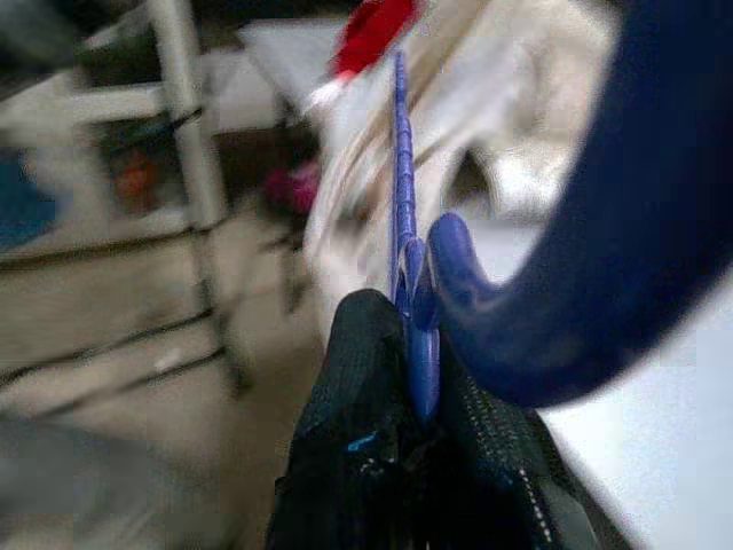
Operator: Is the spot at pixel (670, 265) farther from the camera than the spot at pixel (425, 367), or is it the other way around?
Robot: The spot at pixel (425, 367)
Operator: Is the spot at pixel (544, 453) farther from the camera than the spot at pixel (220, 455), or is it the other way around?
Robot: The spot at pixel (220, 455)
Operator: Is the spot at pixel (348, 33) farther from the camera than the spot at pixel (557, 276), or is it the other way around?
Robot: The spot at pixel (348, 33)
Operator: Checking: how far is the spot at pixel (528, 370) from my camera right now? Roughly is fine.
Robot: 6 cm
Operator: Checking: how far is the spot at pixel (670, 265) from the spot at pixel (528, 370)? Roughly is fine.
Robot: 2 cm
